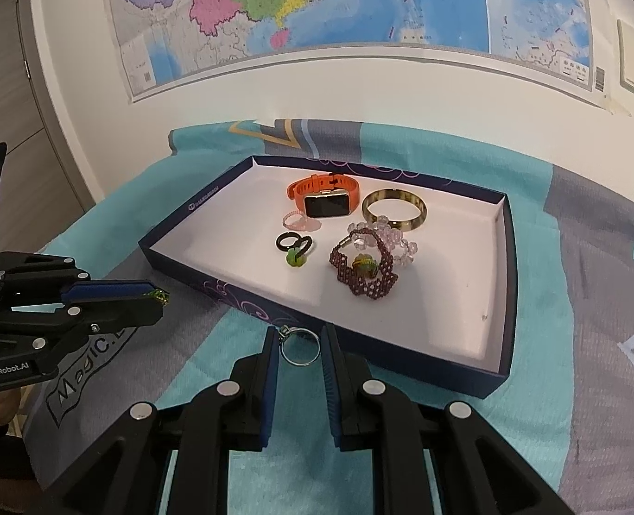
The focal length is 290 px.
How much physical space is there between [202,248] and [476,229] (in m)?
0.260

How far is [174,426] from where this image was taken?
6.3 cm

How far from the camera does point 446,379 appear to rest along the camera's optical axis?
13.1 centimetres

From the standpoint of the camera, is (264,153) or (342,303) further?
(264,153)

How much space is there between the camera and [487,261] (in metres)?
0.204

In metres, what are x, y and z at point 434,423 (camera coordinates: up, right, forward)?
(-0.048, 0.035, 0.067)

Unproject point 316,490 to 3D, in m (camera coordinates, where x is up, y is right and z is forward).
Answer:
(-0.116, 0.002, 0.107)

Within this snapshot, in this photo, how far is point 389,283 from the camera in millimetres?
192

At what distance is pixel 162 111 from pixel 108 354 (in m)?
0.581

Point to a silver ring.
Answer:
[299,350]

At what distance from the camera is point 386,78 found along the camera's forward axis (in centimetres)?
29.8

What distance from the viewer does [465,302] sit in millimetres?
180

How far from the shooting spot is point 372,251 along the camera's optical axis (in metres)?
0.227

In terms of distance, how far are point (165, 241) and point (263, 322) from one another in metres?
0.141

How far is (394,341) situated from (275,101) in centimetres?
39.1

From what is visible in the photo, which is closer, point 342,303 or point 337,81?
point 342,303

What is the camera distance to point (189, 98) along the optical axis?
0.468m

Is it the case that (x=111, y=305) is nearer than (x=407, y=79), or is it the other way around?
(x=111, y=305)
